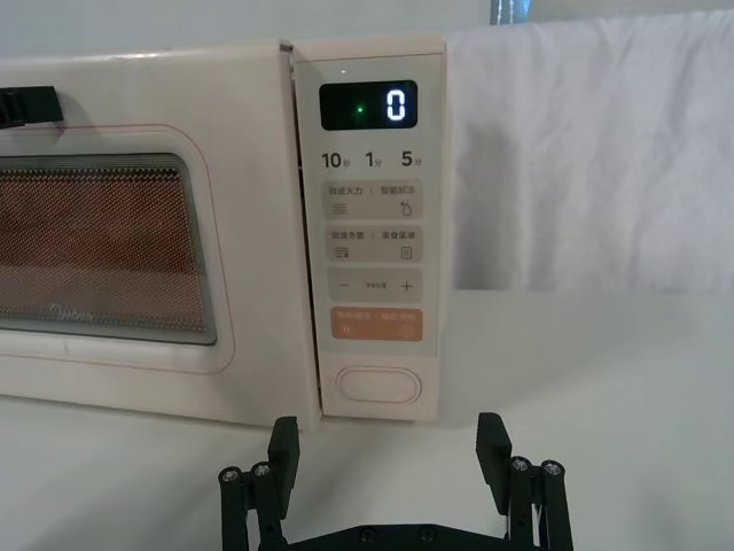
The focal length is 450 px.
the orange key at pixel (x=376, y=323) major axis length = 5.8 cm
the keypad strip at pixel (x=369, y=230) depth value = 26.8 cm
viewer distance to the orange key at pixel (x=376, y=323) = 29.0 cm
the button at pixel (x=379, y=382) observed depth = 30.6 cm
